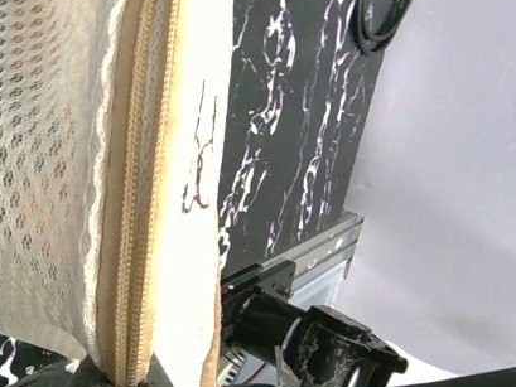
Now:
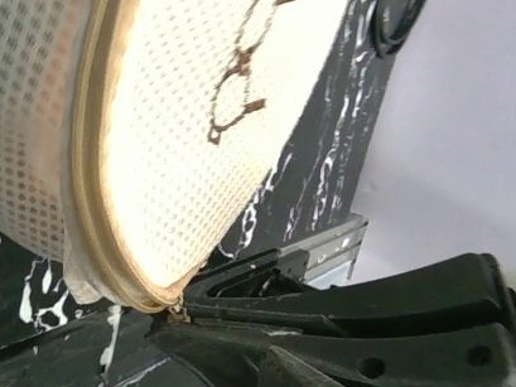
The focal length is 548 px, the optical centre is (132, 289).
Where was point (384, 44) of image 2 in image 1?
[368, 41]
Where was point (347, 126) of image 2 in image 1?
[331, 131]
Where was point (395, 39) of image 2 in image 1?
[381, 35]
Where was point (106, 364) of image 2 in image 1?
out of view
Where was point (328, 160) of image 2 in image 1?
[311, 169]
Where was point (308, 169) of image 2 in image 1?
[288, 182]
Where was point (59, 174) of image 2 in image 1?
moved
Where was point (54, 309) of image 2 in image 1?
[1, 371]
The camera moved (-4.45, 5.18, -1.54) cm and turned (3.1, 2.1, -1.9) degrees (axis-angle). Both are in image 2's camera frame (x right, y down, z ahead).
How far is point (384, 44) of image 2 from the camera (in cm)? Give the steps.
Same point in image 1: (368, 41)
Lens distortion: small
With the camera's turn undone = (368, 41) rotated by (-3.1, -2.1, 1.9) degrees = (347, 87)
Parallax in y = 87 - 44 = 43 px
Pixels from centre = 87 - 289 = -202 px
Depth = (focal length * move down - pixels from centre * move ahead) / parallax = (548 * 5.18 - (-202) * (-1.54)) / 43 = (2838.64 - 311.08) / 43 = 2527.56 / 43 = 58.8 cm
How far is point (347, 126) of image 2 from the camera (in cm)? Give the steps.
Same point in image 1: (331, 131)
Lens distortion: small
With the camera's turn undone = (331, 131) rotated by (-3.1, -2.1, 1.9) degrees = (311, 171)
Parallax in y = 171 - 126 = 45 px
Pixels from centre = 171 - 289 = -118 px
Depth = (focal length * move down - pixels from centre * move ahead) / parallax = (548 * 5.18 - (-118) * (-1.54)) / 45 = (2838.64 - 181.72) / 45 = 2656.92 / 45 = 59.0 cm
